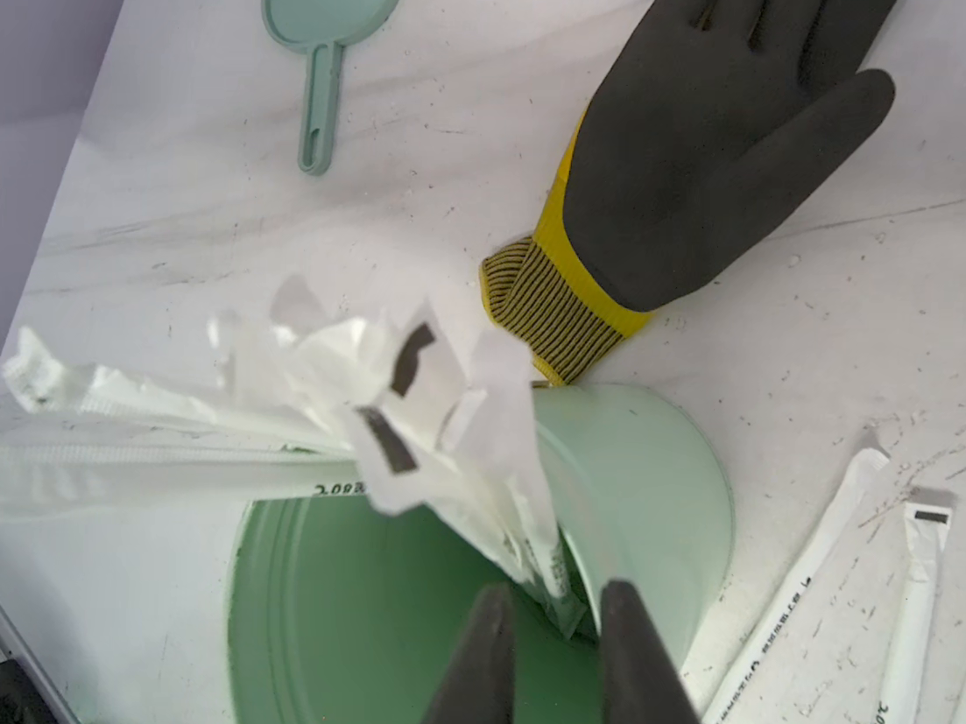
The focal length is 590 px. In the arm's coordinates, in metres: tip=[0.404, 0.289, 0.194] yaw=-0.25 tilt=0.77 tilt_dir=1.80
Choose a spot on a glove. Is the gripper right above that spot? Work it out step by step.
Glove: pixel (720, 87)
Going straight down, the gripper lands at: (716, 497)
Offset right in the image ≈ 0.010 m
Offset up in the image ≈ 0.157 m
Image right, in the arm's axes = (cos(yaw), sin(yaw)) = (cos(-0.25), sin(-0.25)) = (0.969, -0.247)
Image up, in the arm's axes = (-sin(yaw), cos(yaw)) = (0.247, 0.969)
Move = offset right × image right + offset up × image up = 0.010 × (0.969, -0.247) + 0.157 × (0.247, 0.969) = (0.048, 0.150) m
New position = tip + move = (0.404, 0.289) + (0.048, 0.150) = (0.452, 0.439) m
Length of the move = √(0.048² + 0.150²) = 0.157 m
Lined up (within 0.02 m)? 0.157 ≥ 0.02, so no
